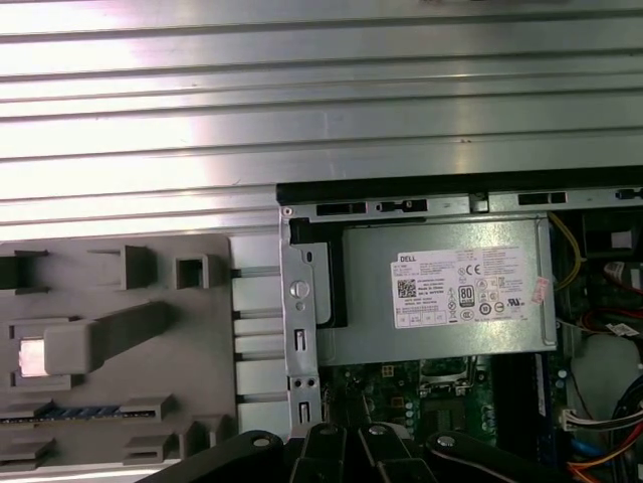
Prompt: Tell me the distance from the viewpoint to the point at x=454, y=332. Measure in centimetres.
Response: The z-distance from the camera to the point at x=454, y=332 is 22.5 centimetres.

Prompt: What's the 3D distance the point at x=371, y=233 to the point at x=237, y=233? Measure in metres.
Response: distance from the point at x=371, y=233 to the point at x=237, y=233 is roughly 0.192 metres

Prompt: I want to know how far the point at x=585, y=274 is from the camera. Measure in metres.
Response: Along the camera's viewing axis, the point at x=585, y=274 is 0.365 metres out.

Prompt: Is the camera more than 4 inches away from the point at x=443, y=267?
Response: yes

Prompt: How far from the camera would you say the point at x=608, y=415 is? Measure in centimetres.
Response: The point at x=608, y=415 is at a depth of 37.7 centimetres.

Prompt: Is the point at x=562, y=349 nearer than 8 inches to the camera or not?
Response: no

